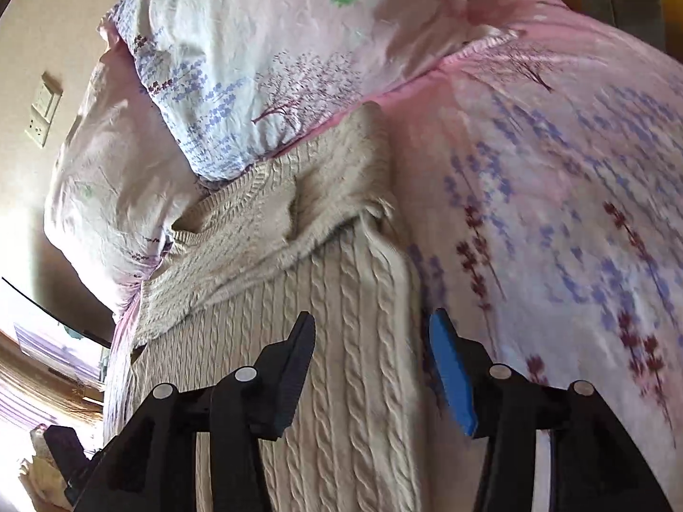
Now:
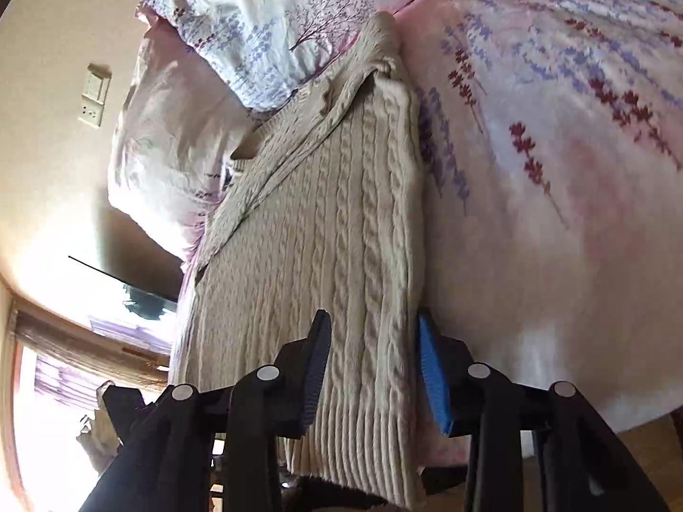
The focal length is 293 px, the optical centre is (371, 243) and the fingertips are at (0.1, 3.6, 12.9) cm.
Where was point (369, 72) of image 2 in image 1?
[356, 213]
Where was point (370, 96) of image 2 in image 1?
[350, 233]
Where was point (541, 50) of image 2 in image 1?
[576, 252]
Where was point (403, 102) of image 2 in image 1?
[400, 278]
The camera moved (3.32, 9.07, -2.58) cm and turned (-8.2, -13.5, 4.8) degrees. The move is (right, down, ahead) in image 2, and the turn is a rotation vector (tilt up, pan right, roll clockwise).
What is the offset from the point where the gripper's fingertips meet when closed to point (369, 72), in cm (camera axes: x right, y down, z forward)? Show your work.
Same point in image 1: (356, 213)
Lens distortion: too large to triangulate
Depth by eye ≈ 20.9 cm
Right of the camera ≈ -0.2 cm
Down from the camera ≈ -13.9 cm
From the fingertips = (right, down, depth) − fingertips = (-0.2, -13.9, 20.9) − (0.1, 3.6, 12.9) = (-0.3, -17.5, 8.0) cm
Between the fingers? no
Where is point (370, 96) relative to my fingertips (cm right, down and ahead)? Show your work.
Same point in image 1: (350, 233)
Lens distortion: too large to triangulate
Depth by eye ≈ 22.9 cm
Right of the camera ≈ -0.1 cm
Down from the camera ≈ -12.6 cm
From the fingertips = (right, down, depth) − fingertips = (-0.1, -12.6, 22.9) − (0.1, 3.6, 12.9) = (-0.2, -16.2, 10.0) cm
Between the fingers? no
